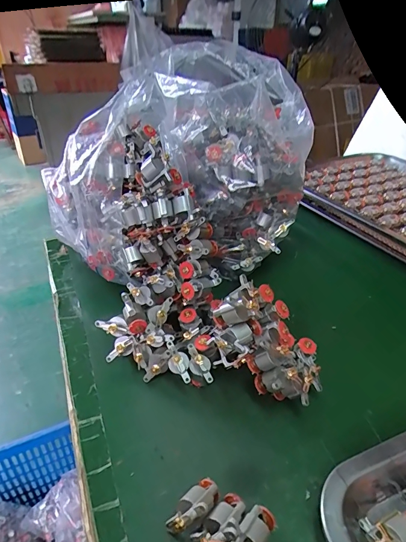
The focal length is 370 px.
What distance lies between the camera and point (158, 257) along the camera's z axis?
0.320 meters

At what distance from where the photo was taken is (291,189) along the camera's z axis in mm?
365

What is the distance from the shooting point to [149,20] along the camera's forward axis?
198.0cm

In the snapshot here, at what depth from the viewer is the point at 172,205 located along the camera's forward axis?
0.300 m

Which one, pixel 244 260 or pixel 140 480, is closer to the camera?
pixel 140 480

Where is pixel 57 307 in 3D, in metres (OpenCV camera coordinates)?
(-0.150, 0.037, 0.379)

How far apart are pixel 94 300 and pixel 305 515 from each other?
27.1cm

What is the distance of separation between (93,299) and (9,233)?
2016mm

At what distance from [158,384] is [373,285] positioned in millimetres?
300

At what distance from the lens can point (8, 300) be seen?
5.251 feet

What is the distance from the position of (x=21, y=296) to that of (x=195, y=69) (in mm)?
1505

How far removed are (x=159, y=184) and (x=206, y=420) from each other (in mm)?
191

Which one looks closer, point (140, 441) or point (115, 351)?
point (140, 441)

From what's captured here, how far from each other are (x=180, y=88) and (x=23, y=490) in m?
0.949

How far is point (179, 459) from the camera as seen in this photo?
0.244 m

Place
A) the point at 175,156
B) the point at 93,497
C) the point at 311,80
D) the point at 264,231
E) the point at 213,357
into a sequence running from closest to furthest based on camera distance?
1. the point at 93,497
2. the point at 213,357
3. the point at 175,156
4. the point at 264,231
5. the point at 311,80

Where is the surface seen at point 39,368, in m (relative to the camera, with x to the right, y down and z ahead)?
(-0.597, 0.355, 1.344)

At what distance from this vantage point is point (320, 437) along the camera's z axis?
0.865 feet

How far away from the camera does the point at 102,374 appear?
0.302m

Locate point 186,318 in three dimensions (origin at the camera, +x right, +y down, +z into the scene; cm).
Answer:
(-1.4, 4.0, 31.1)

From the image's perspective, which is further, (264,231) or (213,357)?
(264,231)

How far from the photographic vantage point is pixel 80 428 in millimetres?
263

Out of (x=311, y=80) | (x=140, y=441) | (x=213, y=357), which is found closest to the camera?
(x=140, y=441)
